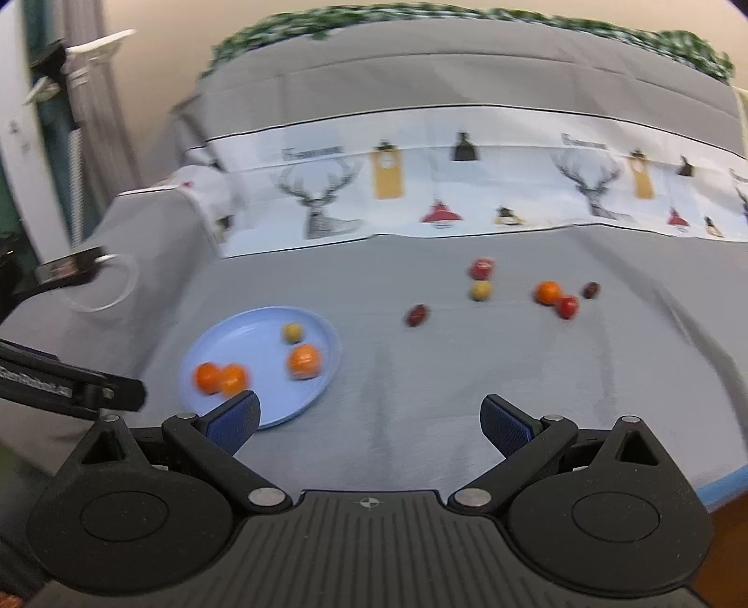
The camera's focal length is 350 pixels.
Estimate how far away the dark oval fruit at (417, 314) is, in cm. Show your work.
Actual span ≈ 3.7 cm
Edge pixels: (407, 325), (427, 305)
Span in pixels = √((427 − 407)² + (325 − 305)²) = 28 px
Distance = focal length × actual span ÷ span in pixels = 350 × 3.7 ÷ 28 = 46.2 cm
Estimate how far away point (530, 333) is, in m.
0.417
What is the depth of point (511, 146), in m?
0.648
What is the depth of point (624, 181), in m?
0.620
